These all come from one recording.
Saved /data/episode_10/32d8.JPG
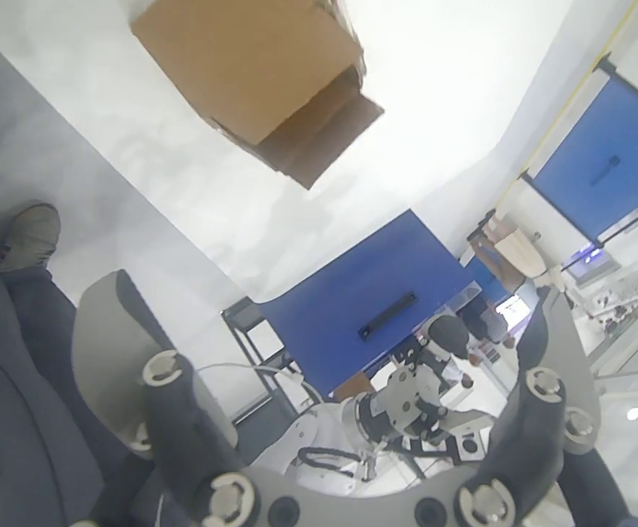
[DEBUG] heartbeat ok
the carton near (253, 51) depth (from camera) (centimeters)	19.8
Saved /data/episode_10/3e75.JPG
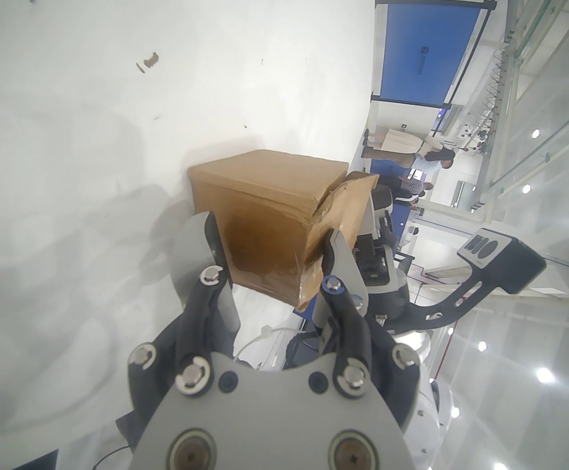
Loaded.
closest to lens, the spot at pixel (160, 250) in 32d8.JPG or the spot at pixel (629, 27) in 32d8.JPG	spot at pixel (160, 250) in 32d8.JPG
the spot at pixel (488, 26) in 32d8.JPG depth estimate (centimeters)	37.7
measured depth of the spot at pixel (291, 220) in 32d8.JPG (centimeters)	47.0
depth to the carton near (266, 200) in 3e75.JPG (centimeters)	10.7
